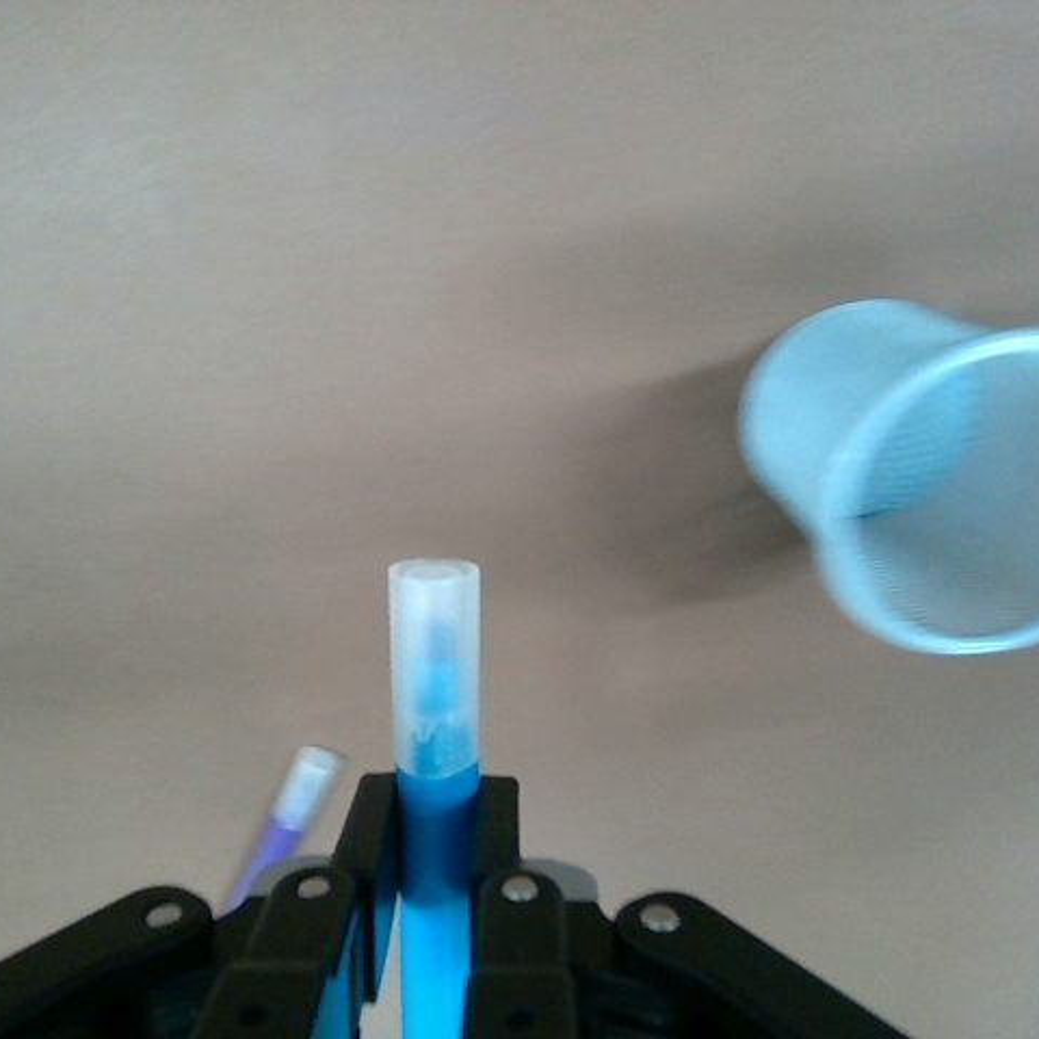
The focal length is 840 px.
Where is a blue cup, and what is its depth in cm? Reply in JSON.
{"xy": [979, 488], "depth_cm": 28.9}
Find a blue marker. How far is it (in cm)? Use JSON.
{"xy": [436, 715], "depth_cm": 14.2}
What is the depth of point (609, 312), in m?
0.30
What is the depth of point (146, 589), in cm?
33.9
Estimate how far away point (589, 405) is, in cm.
30.9
